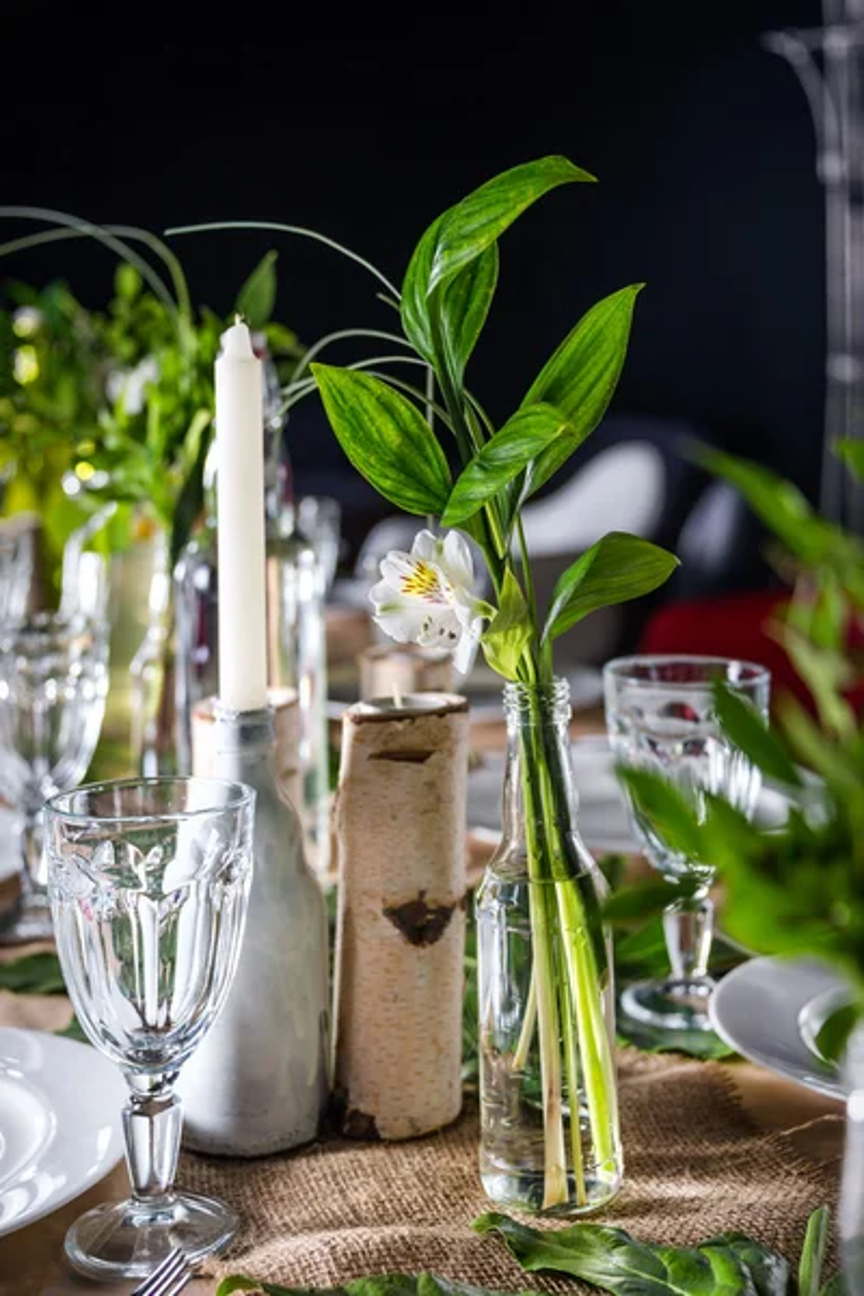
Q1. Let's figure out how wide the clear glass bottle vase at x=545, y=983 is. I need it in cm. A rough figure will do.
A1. Approximately 5 cm

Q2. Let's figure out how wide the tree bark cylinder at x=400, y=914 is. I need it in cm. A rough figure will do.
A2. Approximately 5 cm

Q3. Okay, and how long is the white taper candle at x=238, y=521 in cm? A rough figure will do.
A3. Approximately 16 cm

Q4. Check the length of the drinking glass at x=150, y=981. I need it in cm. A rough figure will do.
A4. Approximately 19 cm

